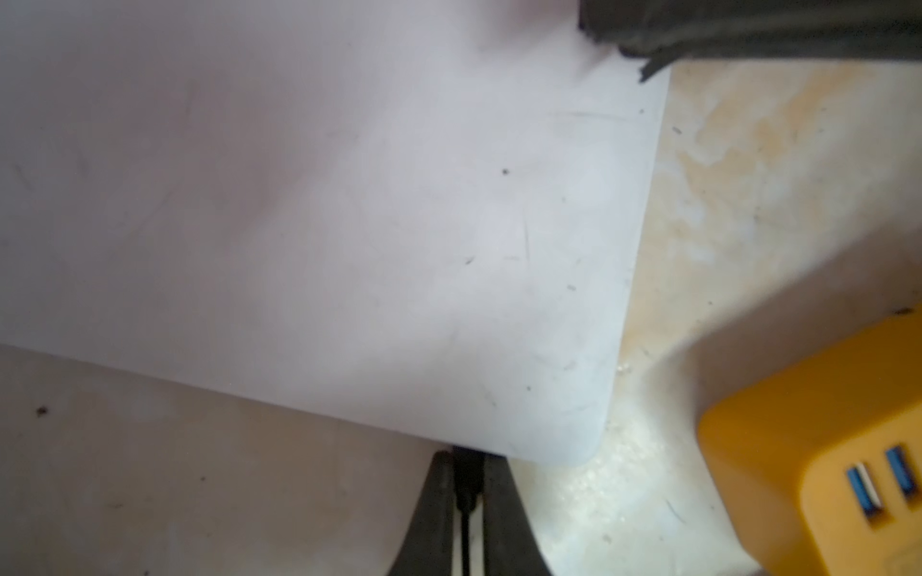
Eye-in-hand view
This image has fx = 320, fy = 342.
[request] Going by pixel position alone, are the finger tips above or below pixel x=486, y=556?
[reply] above
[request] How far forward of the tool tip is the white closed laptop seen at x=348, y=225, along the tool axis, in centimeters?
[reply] 2 centimeters
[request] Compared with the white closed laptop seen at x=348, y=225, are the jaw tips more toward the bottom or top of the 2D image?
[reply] bottom
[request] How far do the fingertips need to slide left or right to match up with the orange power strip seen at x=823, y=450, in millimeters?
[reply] right 80 millimeters
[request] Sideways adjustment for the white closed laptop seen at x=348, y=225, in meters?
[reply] left 0.03 meters
